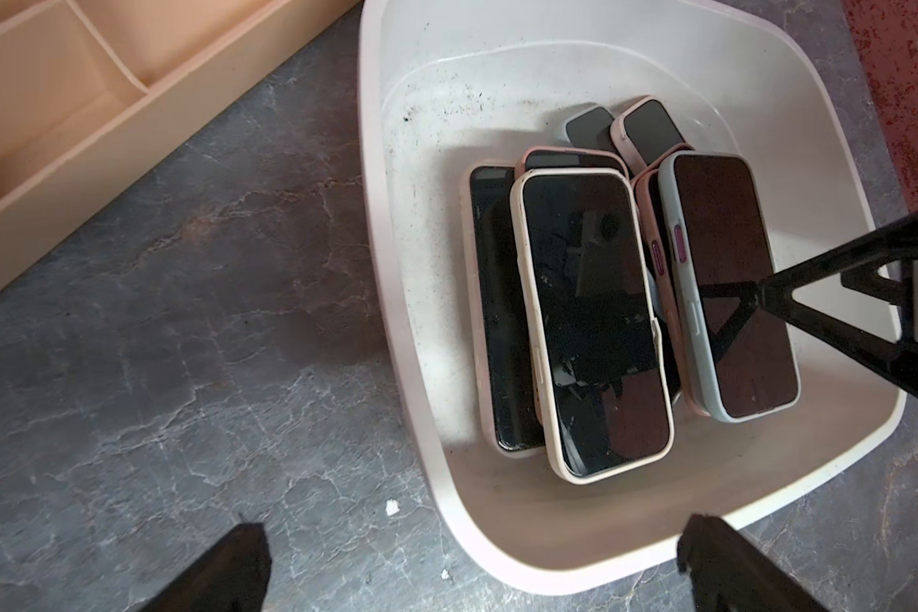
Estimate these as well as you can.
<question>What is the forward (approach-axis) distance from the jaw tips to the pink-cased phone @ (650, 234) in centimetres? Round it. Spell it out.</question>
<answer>twenty centimetres</answer>
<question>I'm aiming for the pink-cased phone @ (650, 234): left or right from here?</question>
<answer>right</answer>
